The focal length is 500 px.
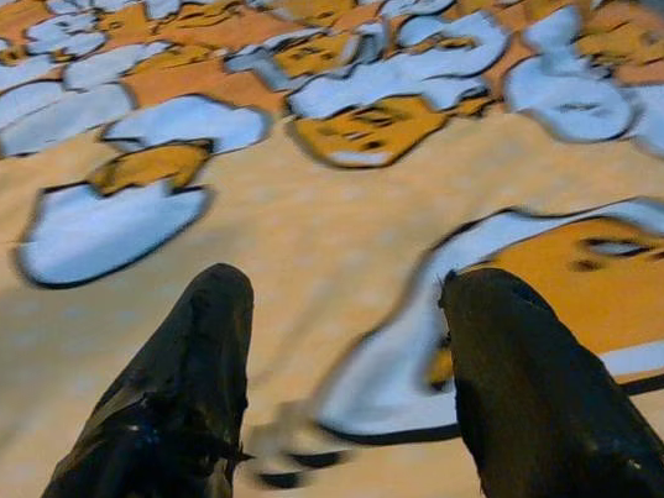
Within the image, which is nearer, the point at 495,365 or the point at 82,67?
the point at 495,365

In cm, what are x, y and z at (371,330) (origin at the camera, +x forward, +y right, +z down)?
(24.4, 1.9, 4.0)

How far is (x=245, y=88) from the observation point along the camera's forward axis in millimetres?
490

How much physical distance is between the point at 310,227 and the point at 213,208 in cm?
7.1

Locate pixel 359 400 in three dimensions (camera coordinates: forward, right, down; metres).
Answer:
(0.215, 0.011, 0.065)

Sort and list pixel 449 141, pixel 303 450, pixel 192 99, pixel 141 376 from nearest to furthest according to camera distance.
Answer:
pixel 141 376, pixel 303 450, pixel 449 141, pixel 192 99

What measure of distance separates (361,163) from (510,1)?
42.1 centimetres

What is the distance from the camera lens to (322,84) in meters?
0.485

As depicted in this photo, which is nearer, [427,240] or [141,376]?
[141,376]

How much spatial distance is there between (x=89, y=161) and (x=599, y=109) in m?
0.411

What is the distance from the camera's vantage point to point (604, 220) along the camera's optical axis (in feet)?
0.981

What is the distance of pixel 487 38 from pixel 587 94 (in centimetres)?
15.7

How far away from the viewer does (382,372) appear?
0.226 m

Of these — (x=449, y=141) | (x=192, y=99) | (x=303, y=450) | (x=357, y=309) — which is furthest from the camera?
(x=192, y=99)

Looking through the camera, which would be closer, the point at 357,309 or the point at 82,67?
the point at 357,309

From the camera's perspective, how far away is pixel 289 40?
0.596 m

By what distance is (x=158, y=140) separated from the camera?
1.361ft

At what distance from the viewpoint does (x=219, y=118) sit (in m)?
0.440

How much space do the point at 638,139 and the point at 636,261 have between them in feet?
0.491

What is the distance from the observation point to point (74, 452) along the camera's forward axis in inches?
2.40

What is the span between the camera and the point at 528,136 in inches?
15.01

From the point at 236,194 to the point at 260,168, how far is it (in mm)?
37

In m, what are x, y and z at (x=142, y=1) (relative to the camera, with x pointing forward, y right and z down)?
(0.789, -0.306, -0.398)
